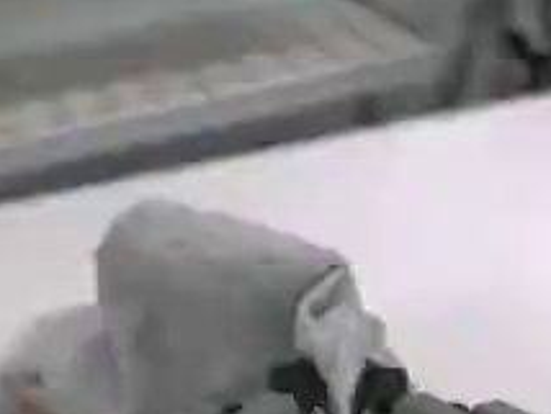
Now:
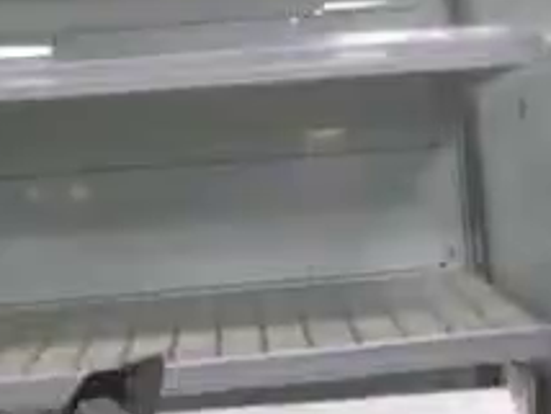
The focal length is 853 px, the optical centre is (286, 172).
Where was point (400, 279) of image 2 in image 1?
[272, 11]
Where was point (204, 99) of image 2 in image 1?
out of view
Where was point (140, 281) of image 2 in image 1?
out of view
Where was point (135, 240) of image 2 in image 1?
out of view
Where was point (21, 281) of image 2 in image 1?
out of view
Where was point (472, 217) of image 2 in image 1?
out of view
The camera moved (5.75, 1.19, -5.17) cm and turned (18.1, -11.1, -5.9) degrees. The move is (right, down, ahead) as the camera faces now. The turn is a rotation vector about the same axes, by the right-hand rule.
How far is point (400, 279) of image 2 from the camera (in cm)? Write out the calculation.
Match in image 1: (272, 11)
Lens distortion: small
With the camera's turn undone = (272, 11) rotated by (-18.1, 11.1, 5.9) degrees = (442, 291)
Shift in x = 442 − 400 = 42 px
Pixels from centre = 442 − 286 = 156 px
Depth = (focal length × move right − pixels from centre × move ahead) / shift = (853 × 5.75 − 156 × (-5.17)) / 42 = (4904.75 − (-806.52)) / 42 = 5711.27 / 42 = 136.0 cm
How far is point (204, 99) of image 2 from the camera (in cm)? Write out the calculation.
Match in image 1: out of view, so can't triangulate
Depth ≈ 137.6 cm
